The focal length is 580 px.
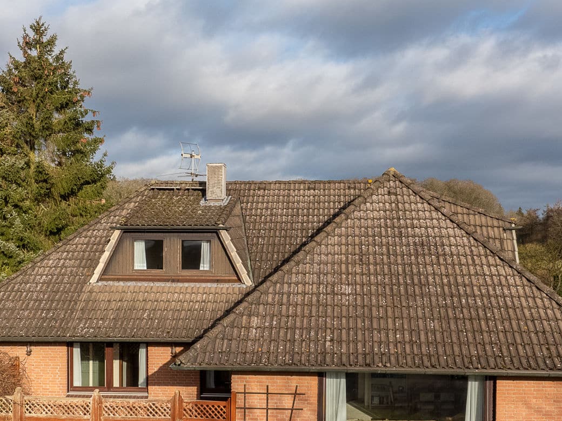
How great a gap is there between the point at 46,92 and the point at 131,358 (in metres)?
18.8

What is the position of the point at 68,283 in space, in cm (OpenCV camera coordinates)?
(-506, 178, 1389)

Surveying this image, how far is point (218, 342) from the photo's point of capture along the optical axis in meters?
10.5

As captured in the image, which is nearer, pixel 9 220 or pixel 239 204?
pixel 239 204

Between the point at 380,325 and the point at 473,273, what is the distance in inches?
96.7

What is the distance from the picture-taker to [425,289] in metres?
11.4

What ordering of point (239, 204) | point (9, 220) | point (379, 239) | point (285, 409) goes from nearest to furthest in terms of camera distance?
1. point (285, 409)
2. point (379, 239)
3. point (239, 204)
4. point (9, 220)

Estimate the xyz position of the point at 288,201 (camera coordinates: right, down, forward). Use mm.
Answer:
(221, -204, 16063)

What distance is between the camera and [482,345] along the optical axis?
1011 centimetres

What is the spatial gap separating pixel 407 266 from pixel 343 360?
288cm

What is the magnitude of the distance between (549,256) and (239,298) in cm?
2842

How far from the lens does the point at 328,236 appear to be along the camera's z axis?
41.2 ft

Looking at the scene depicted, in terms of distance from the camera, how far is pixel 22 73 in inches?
1093

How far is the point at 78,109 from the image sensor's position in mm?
28660

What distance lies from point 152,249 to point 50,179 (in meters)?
15.1

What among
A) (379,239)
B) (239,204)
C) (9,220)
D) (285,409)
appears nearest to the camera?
(285,409)

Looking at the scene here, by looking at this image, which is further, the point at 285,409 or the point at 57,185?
the point at 57,185

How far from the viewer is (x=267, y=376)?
1045cm

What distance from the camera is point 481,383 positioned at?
10.3m

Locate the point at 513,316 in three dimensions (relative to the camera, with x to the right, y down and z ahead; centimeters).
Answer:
(435, 201, 1071)

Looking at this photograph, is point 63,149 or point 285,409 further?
point 63,149

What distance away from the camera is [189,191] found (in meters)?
16.2

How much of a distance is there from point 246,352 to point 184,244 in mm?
4628
